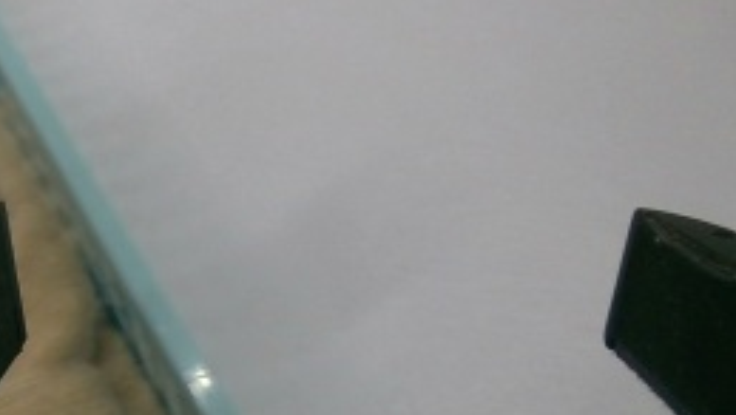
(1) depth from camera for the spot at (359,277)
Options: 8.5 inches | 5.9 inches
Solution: 8.5 inches
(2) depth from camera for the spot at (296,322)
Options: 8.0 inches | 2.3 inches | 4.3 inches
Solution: 8.0 inches
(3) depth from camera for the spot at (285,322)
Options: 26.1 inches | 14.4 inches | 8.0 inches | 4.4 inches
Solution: 8.0 inches
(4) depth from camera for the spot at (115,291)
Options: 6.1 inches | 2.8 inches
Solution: 6.1 inches
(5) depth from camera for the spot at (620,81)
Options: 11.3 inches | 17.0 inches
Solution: 11.3 inches
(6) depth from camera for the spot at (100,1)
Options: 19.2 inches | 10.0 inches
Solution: 10.0 inches
